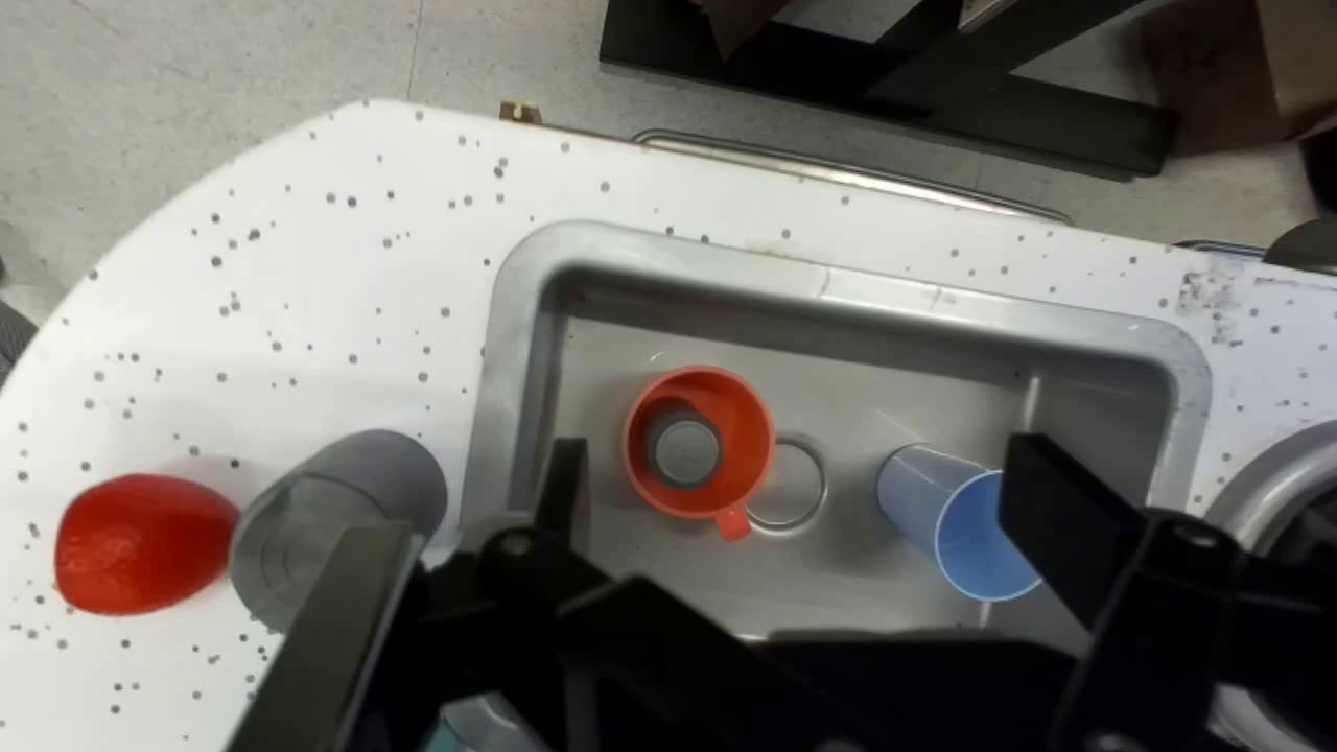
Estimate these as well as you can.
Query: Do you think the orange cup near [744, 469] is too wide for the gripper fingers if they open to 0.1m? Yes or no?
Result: no
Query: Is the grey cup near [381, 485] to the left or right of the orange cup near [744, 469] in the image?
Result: left
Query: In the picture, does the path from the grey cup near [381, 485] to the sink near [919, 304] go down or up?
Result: up
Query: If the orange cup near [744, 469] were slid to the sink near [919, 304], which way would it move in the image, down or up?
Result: up
